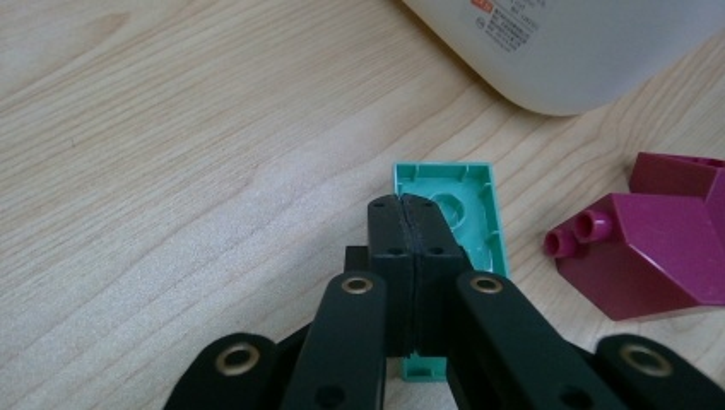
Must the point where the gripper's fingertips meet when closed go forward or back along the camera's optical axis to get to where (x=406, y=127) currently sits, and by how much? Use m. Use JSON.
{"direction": "forward", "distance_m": 0.031}

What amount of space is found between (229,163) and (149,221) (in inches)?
1.24

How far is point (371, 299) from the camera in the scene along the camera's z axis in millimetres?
68

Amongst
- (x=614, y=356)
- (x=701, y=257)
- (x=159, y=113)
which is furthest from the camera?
(x=159, y=113)

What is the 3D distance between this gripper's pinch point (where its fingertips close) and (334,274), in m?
0.024

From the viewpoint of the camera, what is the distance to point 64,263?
109 millimetres

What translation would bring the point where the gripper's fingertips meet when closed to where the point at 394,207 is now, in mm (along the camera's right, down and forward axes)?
(-1, -7, -16)

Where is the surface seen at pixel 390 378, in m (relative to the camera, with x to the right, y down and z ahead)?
(0.007, 0.041, 0.089)

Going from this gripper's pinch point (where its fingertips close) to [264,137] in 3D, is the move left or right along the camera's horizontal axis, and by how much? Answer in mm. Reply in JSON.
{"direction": "left", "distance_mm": 46}

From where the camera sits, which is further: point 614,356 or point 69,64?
point 69,64

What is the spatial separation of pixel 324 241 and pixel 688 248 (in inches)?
4.07

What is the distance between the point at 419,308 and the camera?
0.079 metres

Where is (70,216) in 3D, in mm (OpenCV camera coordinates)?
(-91, 3, 115)

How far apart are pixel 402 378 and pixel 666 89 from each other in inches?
7.21

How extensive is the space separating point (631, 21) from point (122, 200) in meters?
0.160

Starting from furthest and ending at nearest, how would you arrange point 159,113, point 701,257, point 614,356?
1. point 159,113
2. point 701,257
3. point 614,356

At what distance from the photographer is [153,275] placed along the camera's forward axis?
0.111 metres

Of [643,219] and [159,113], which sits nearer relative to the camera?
[643,219]

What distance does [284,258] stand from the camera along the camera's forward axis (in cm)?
11.8

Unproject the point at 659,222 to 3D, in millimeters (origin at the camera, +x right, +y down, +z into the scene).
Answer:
(82, 5, 102)

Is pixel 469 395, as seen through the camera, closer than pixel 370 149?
Yes

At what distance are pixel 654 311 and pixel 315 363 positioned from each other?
10.5 cm

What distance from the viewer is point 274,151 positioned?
13.3 cm

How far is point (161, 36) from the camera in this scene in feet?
0.489

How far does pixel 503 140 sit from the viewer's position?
148 mm

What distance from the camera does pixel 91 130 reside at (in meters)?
0.128

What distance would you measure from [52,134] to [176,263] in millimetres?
66
